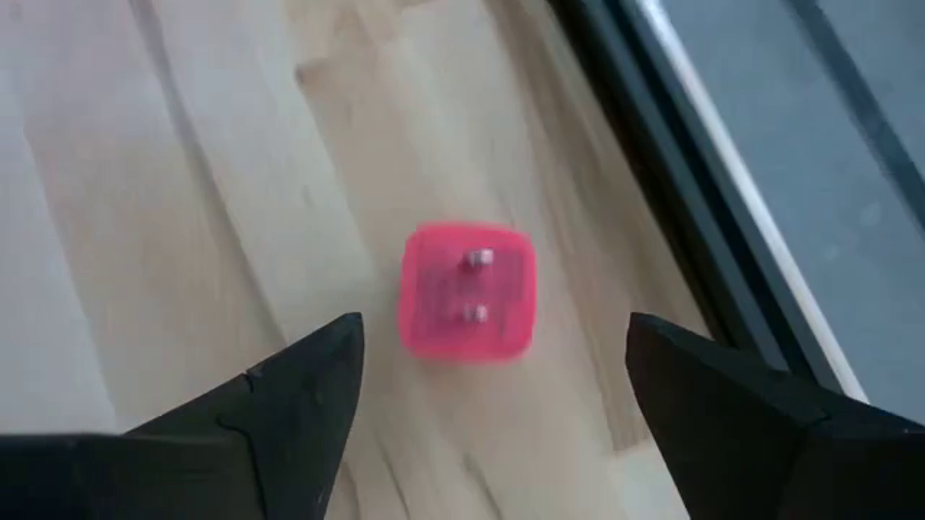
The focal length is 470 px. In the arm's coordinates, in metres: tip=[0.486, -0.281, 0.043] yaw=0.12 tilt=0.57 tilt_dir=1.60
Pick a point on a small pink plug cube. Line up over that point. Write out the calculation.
Small pink plug cube: at (467, 301)
Going straight down, the gripper lands at: (502, 337)
Error right in the picture ≈ -0.009 m
Error up in the picture ≈ 0.009 m
Picture right, in the arm's axes = (cos(yaw), sin(yaw)) = (cos(0.12), sin(0.12)) = (0.993, 0.120)
Picture up, in the arm's axes = (-sin(yaw), cos(yaw)) = (-0.120, 0.993)
Move = error right × picture right + error up × picture up = -0.009 × (0.993, 0.120) + 0.009 × (-0.120, 0.993) = (-0.010, 0.008) m
Goal = tip + move = (0.486, -0.281) + (-0.010, 0.008) = (0.476, -0.273) m
Distance to move = √((-0.010)² + 0.008²) = 0.013 m
Lined up before moving (within 0.02 m)? 0.013 < 0.02, so yes
